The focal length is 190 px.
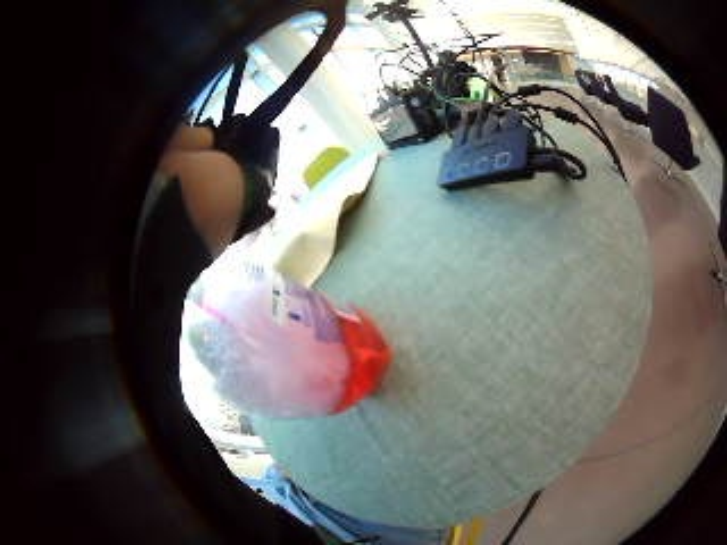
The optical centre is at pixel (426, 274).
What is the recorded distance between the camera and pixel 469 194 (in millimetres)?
168

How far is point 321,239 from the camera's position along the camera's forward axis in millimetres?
242

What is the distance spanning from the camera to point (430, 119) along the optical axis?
26.9 centimetres

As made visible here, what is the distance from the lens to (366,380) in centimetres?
9.9

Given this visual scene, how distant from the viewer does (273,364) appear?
5.3 centimetres

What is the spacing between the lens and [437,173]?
0.214 meters

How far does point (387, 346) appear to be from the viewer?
0.125 m
